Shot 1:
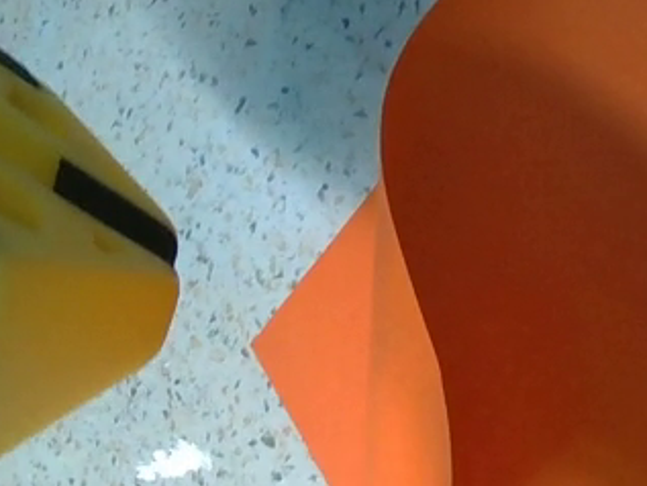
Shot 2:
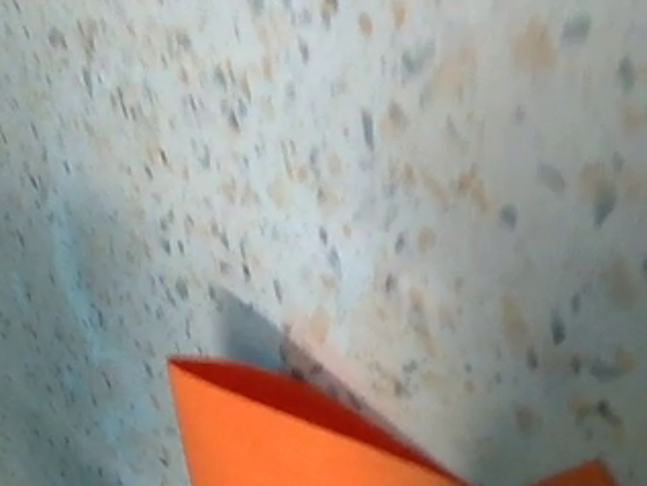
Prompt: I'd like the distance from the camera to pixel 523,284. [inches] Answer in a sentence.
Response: The camera sees pixel 523,284 at a depth of 2.9 inches.

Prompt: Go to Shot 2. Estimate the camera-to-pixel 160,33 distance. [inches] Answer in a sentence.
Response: The camera sees pixel 160,33 at a depth of 4.4 inches.

